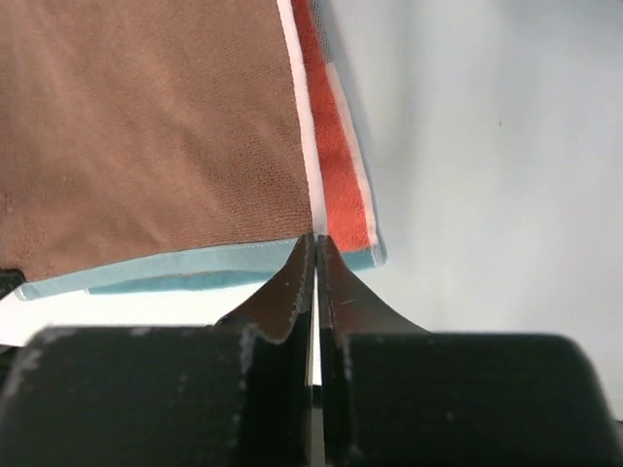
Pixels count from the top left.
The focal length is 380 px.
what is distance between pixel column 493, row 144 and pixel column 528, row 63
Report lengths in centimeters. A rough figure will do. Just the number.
4
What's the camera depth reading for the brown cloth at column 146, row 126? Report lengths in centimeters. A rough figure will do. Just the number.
23
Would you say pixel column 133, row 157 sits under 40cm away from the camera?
Yep.
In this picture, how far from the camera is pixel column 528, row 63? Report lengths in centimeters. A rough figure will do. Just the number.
17
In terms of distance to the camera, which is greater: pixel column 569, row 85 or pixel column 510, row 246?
pixel column 510, row 246
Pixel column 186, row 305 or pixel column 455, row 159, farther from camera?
pixel column 186, row 305
